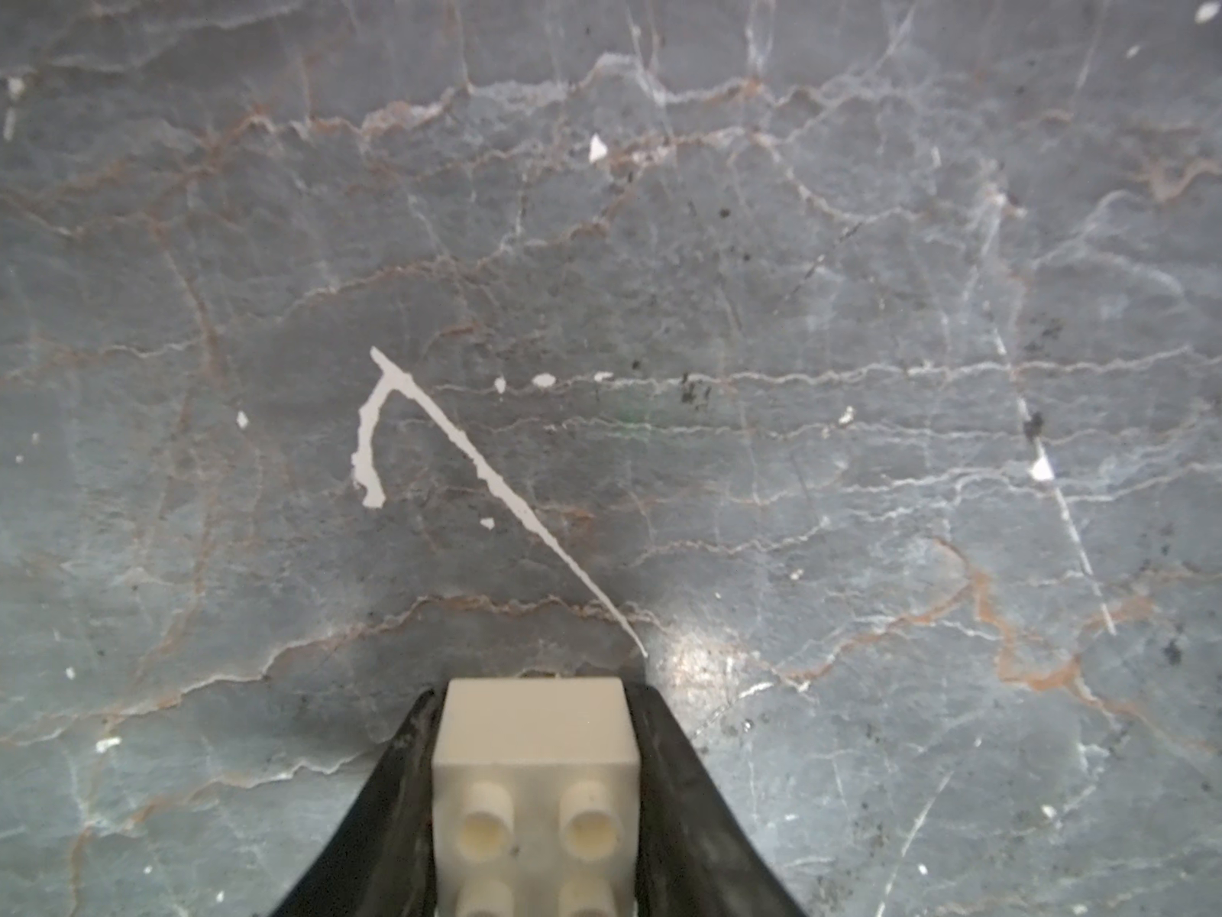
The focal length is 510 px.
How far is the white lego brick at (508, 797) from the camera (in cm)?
7.8
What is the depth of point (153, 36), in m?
0.075
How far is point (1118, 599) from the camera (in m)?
0.095
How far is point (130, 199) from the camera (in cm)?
7.9
